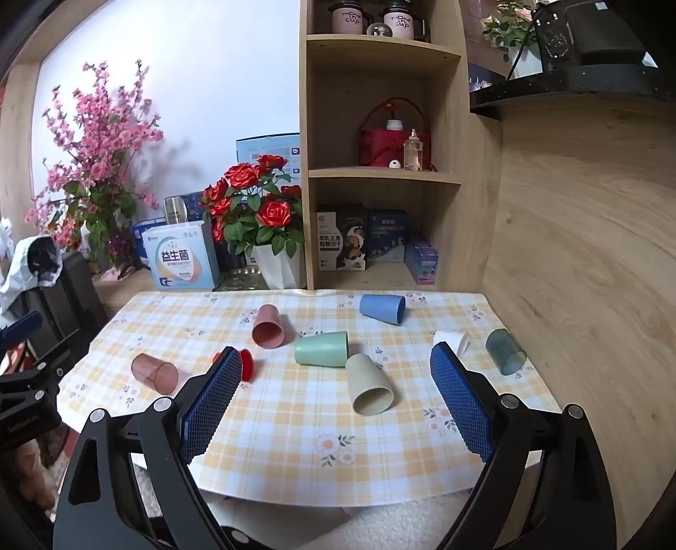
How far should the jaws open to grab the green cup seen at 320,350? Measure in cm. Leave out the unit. 6.6
